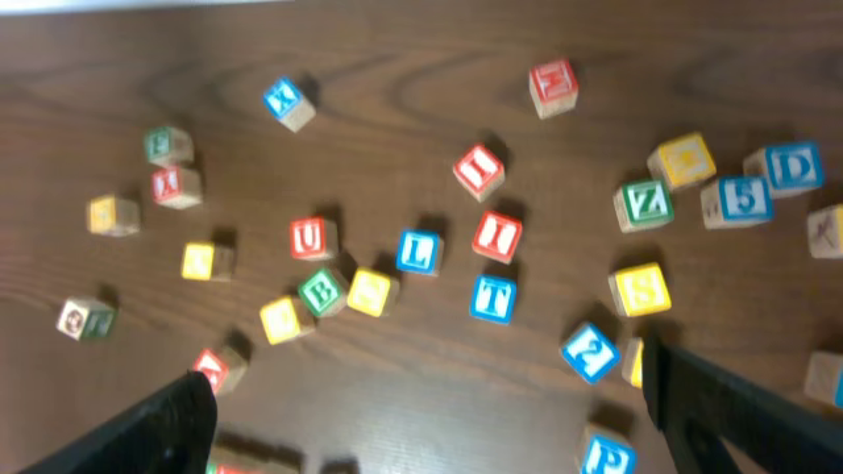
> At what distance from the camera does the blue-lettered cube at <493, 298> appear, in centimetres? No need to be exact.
The distance between the lens and the blue-lettered cube at <493, 298> is 32 cm.
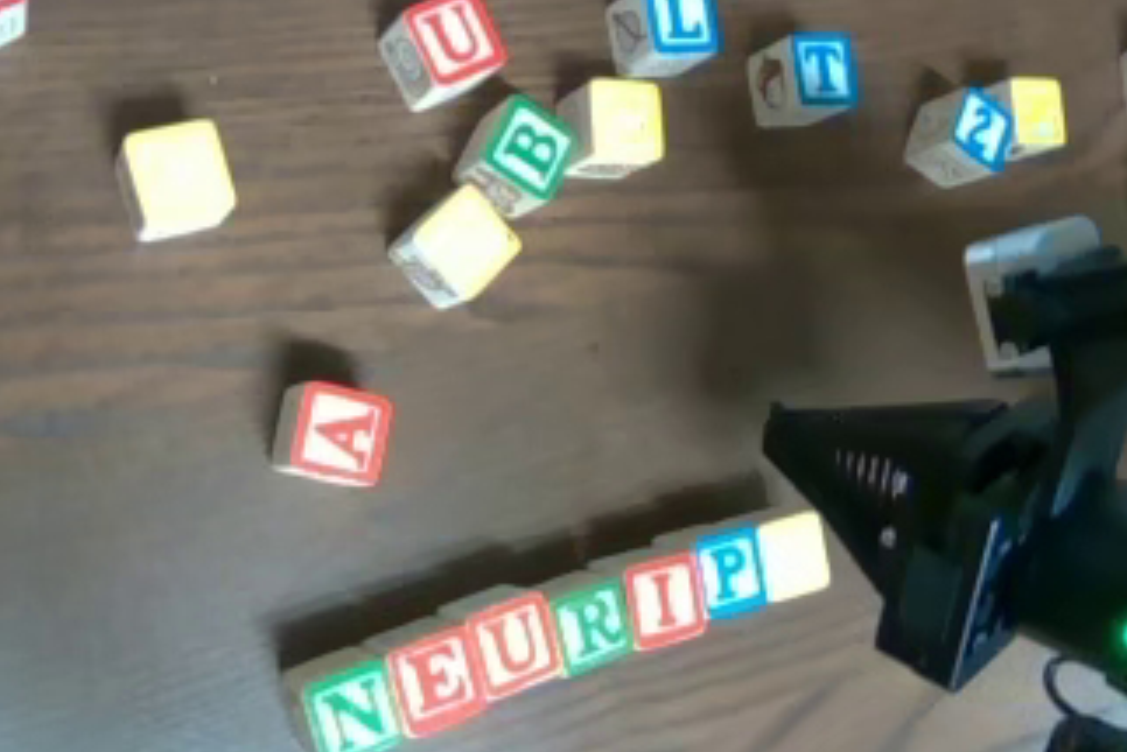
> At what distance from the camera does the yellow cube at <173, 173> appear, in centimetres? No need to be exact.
The distance between the lens and the yellow cube at <173, 173> is 36 cm.
